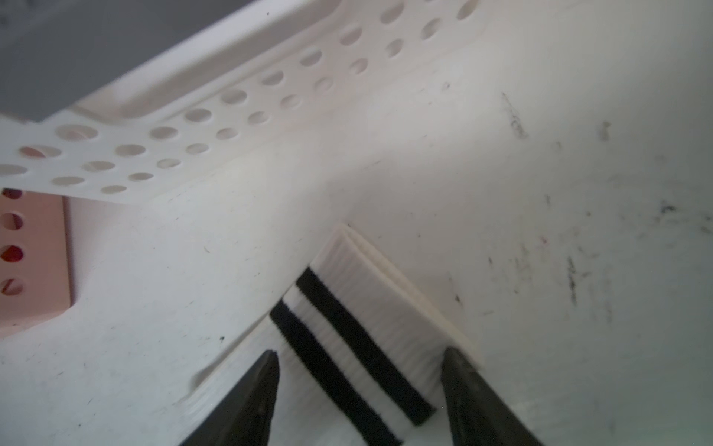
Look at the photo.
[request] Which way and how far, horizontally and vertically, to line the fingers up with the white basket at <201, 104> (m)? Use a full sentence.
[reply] Aiming the tool tip at the white basket at <201, 104> without moving forward requires 0.053 metres to the left and 0.083 metres up.
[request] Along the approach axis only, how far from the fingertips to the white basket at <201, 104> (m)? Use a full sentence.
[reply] The white basket at <201, 104> lies ahead of the gripper tips, along the gripper axis, by 0.027 metres.
